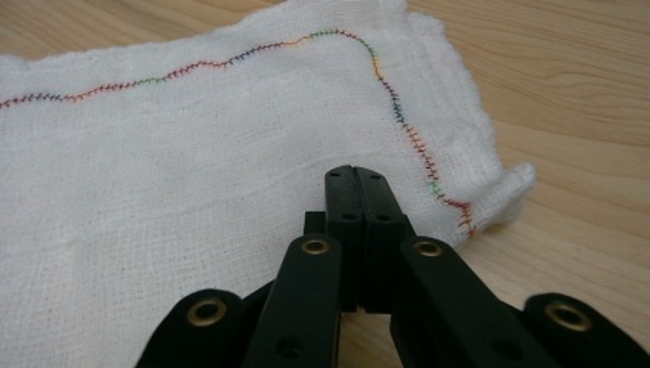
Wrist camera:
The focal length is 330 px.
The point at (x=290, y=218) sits ten centimetres from the camera.
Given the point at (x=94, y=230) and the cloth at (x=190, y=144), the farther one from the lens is the cloth at (x=190, y=144).
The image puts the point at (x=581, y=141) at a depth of thirteen centimetres.
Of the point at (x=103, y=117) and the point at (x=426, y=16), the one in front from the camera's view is the point at (x=103, y=117).
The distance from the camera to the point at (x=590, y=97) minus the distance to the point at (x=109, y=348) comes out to six centimetres.
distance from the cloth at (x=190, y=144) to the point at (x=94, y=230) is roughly five centimetres
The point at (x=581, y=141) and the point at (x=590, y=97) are three centimetres apart.
